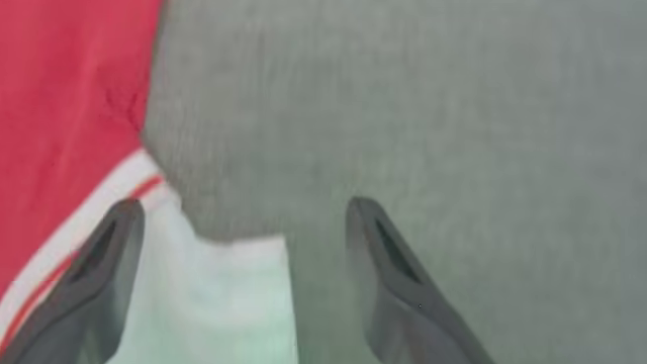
Based on this photo, what's the distance between the spot at pixel <250, 143> and the spot at pixel <474, 149> (centimeters)? Roughly is fine. Answer in JSON.
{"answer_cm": 8}
How much is the distance from the spot at pixel <546, 158> to the spot at pixel <225, 343> (centimeters)? Roughly is fine. Answer in JSON.
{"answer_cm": 13}
Tell me the distance from the viewpoint to the spot at pixel <474, 149>. (in centimeters) Roughly is fine. Answer in JSON.
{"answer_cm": 19}
Could you figure out which of the spot at pixel <254, 307> and the spot at pixel <515, 151> is farther away? Answer in JSON.
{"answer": "spot at pixel <515, 151>"}
What's the range from the camera to the spot at pixel <546, 158> (centimeters)? Roughly is fine. Answer in JSON.
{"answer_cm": 20}
Of the two, the spot at pixel <225, 343> and the spot at pixel <250, 143>, which is closest to the camera? Answer in JSON.
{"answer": "spot at pixel <225, 343>"}
